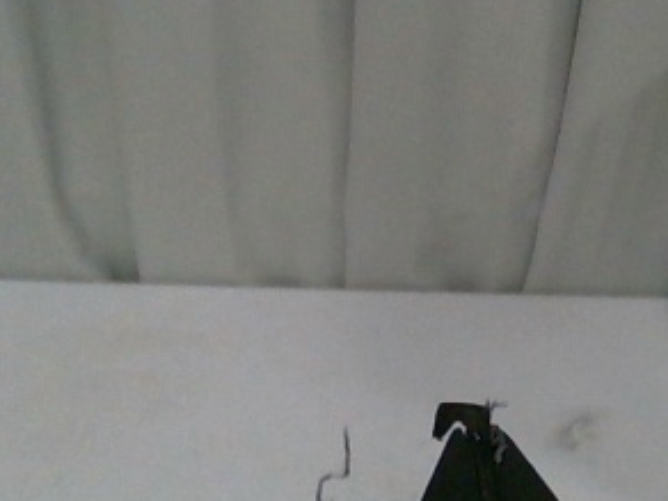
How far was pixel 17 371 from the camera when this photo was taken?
0.516 meters

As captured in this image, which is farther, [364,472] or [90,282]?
[90,282]

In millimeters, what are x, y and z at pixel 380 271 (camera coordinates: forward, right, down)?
(582, 30, 13)

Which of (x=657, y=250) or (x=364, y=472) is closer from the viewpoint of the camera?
(x=364, y=472)

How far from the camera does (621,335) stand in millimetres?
535

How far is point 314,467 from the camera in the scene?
456mm

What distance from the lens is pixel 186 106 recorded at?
20.55 inches

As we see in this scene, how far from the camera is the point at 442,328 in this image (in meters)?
0.543

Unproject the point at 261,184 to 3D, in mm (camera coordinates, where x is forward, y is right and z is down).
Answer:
(558, -43, -40)

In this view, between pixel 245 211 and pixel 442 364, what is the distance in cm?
15.5

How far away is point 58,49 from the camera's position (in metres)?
0.523

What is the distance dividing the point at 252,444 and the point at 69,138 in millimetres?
221

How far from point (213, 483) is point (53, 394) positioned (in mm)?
112

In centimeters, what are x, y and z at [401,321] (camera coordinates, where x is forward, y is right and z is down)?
(54.7, 4.1, 4.2)

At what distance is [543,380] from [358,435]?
0.111m

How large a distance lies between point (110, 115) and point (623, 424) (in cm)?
33.9

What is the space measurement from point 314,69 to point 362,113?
0.036 meters

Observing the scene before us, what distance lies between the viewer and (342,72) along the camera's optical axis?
51.2 centimetres

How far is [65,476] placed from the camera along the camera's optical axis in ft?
1.484

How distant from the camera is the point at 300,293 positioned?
572 millimetres
